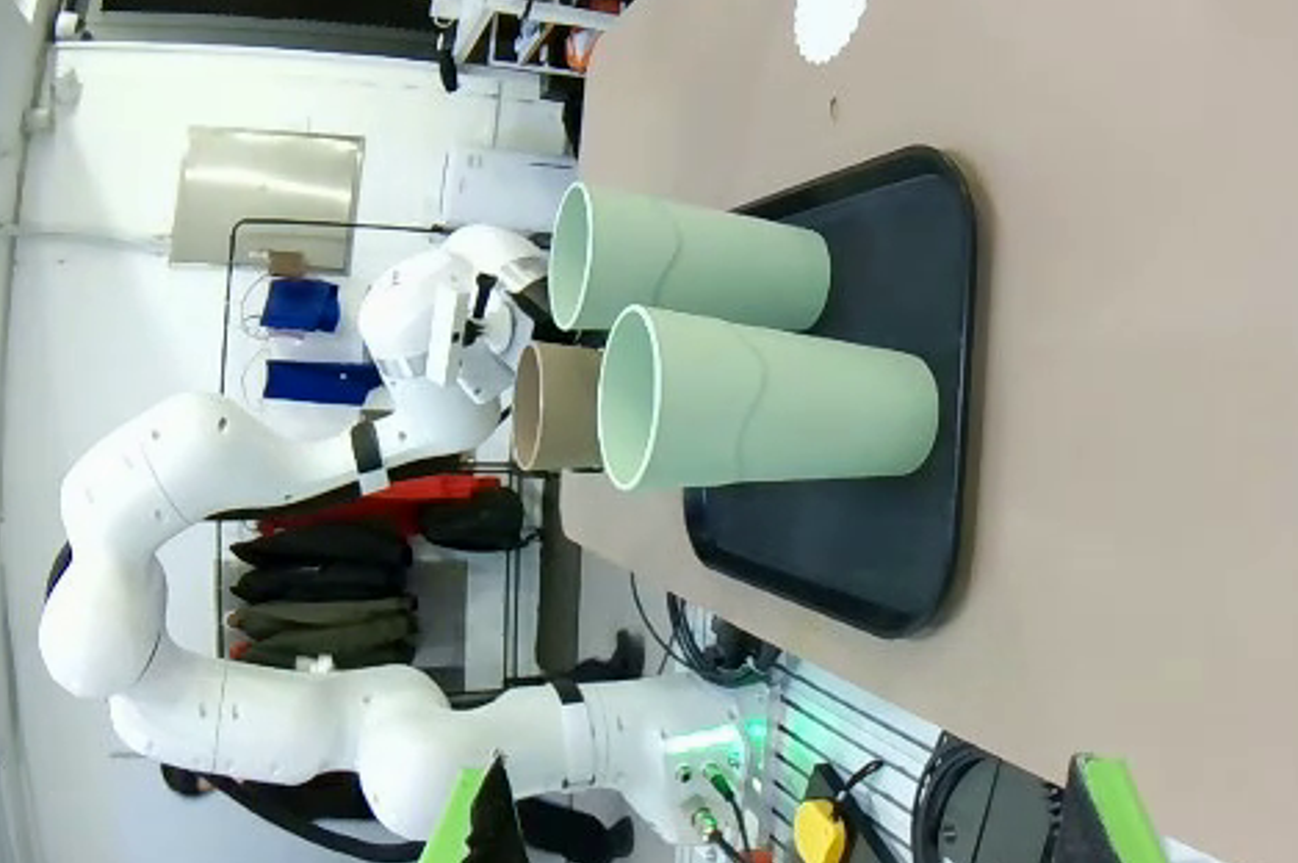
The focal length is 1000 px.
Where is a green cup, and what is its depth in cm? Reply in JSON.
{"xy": [701, 399], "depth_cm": 43.9}
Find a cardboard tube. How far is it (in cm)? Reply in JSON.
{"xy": [554, 438], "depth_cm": 63.8}
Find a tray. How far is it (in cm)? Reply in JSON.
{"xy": [862, 551], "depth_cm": 57.5}
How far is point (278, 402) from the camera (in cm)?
383.4
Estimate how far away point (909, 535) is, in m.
0.534
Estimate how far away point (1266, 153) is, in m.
0.327
